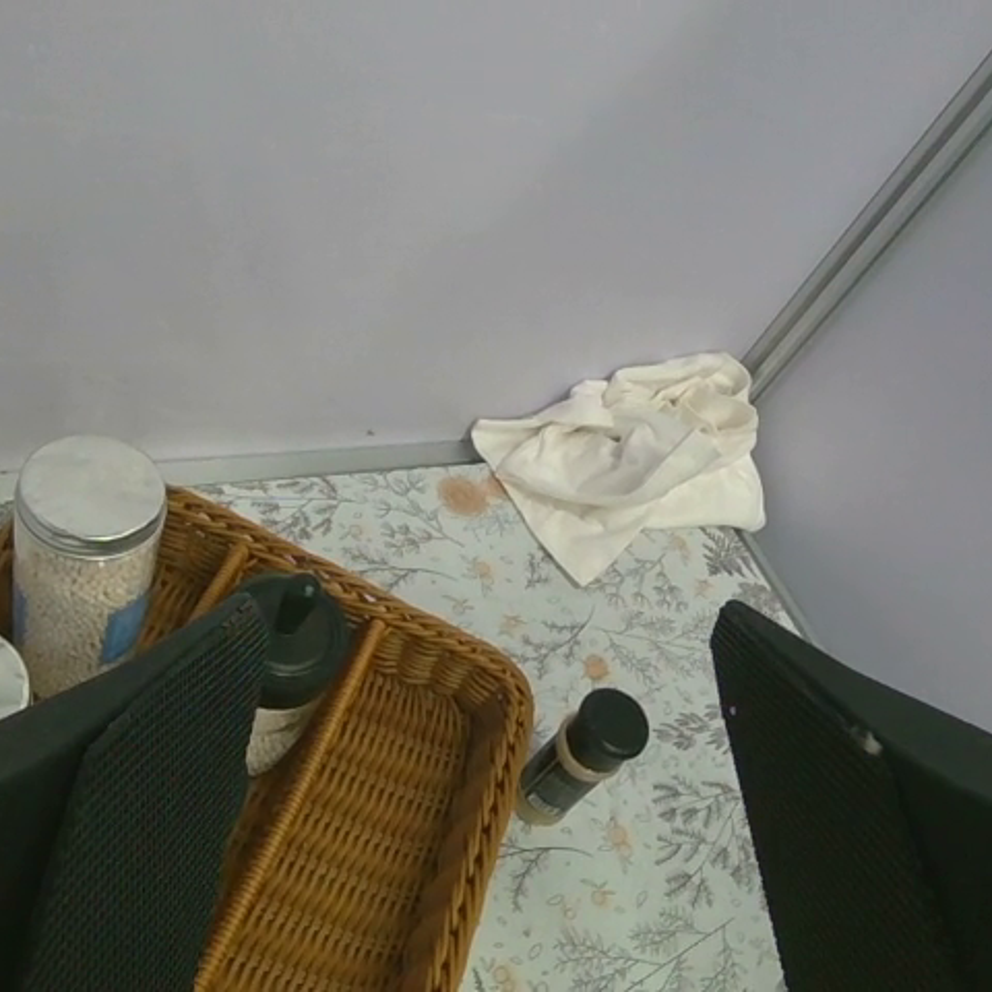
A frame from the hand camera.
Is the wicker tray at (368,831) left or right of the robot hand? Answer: left
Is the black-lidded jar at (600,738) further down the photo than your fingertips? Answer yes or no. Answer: yes
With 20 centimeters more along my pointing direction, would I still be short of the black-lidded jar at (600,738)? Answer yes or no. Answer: no
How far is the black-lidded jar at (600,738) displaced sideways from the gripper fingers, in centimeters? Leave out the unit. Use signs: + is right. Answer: 5.2
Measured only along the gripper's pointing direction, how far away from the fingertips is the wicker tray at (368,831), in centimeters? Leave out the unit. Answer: 9.3
